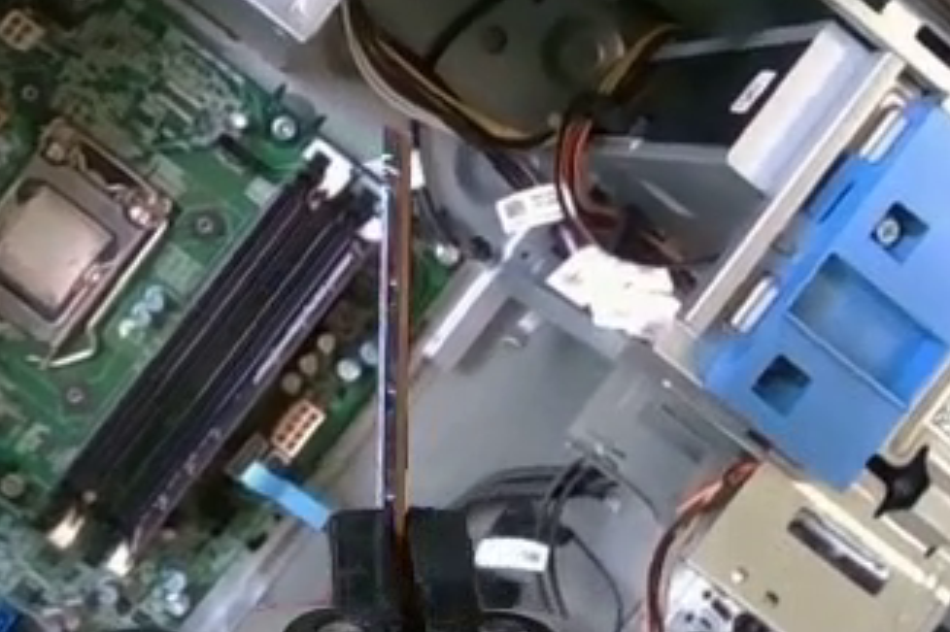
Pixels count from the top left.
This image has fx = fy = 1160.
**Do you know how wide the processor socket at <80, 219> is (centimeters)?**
4.9 centimeters.

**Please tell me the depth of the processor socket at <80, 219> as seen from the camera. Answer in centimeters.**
39.3 centimeters.

